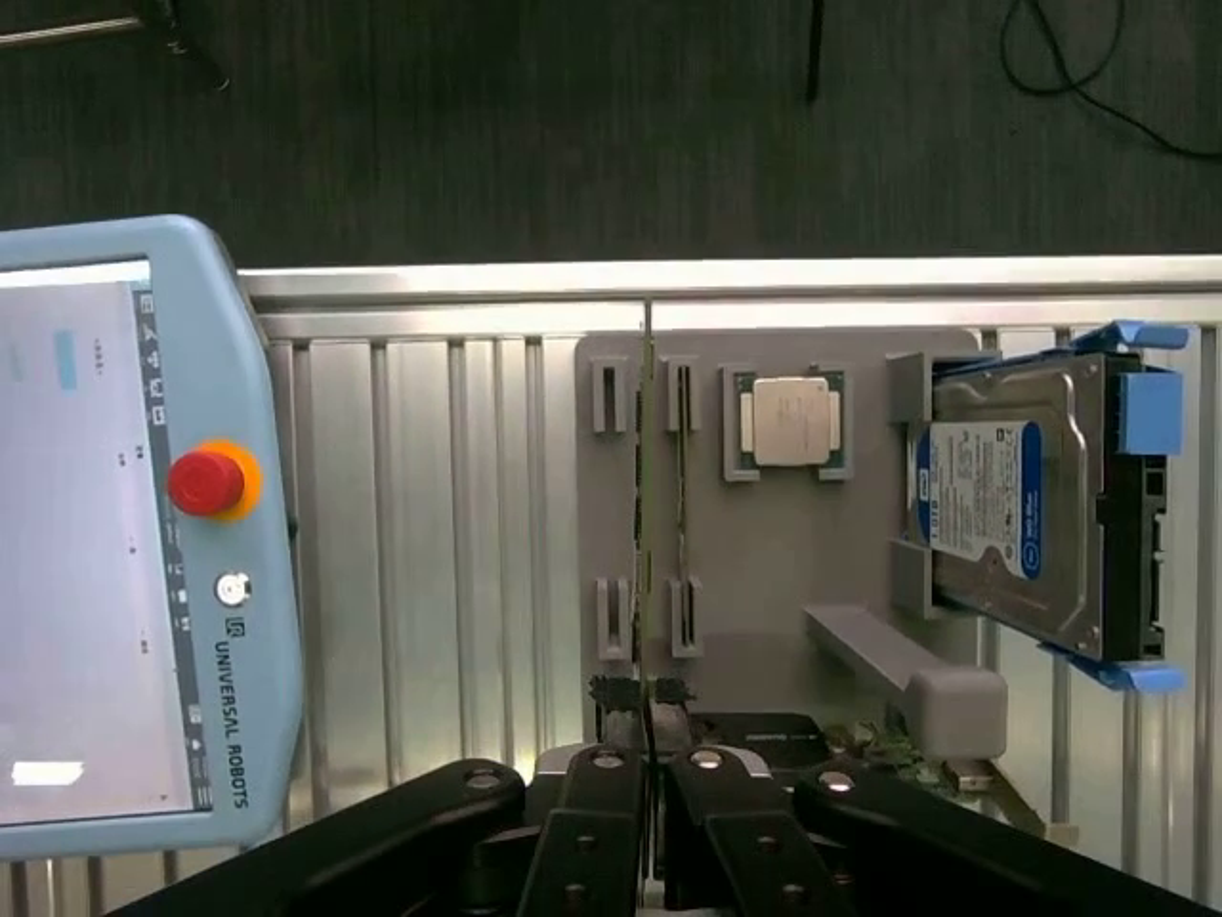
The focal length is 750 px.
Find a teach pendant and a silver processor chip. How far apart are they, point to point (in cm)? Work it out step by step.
Teach pendant: pixel (115, 537), depth ≈ 35.0 cm
Silver processor chip: pixel (787, 419), depth ≈ 37.0 cm
Offset across the image ≈ 32.5 cm
Depth offset = 37.0 - 35.0 = 2.0 cm
Distance = sqrt(offset across the image^2 + depth offset^2) = sqrt(32.5^2 + 2.0^2) = 32.6 cm
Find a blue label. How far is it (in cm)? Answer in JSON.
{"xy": [1012, 505], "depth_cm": 28.7}
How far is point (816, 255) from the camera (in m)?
1.242
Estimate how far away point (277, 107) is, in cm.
120.1
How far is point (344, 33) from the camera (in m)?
1.207
